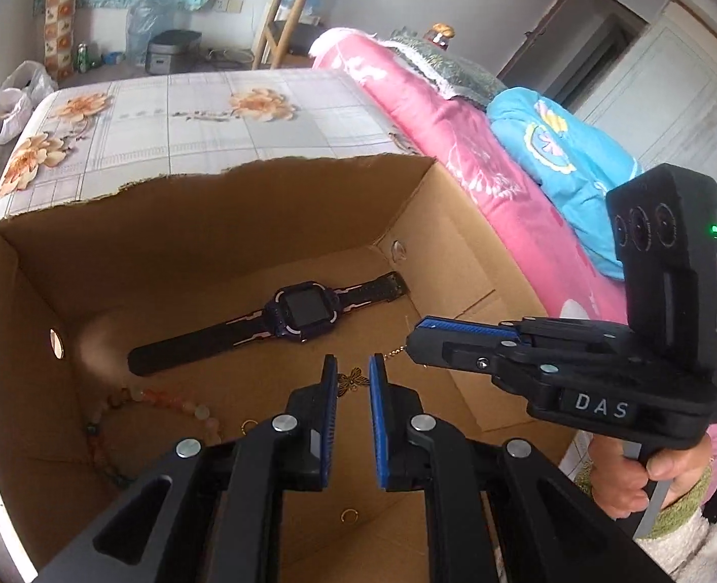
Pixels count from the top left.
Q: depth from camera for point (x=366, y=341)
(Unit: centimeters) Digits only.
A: 24.9
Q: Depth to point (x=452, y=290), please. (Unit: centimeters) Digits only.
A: 24.7
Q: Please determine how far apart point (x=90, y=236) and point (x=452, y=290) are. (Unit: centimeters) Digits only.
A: 25.4
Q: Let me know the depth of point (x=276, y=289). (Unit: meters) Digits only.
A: 0.239
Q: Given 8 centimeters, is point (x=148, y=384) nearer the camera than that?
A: no
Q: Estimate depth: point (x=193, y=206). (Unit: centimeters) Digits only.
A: 14.6
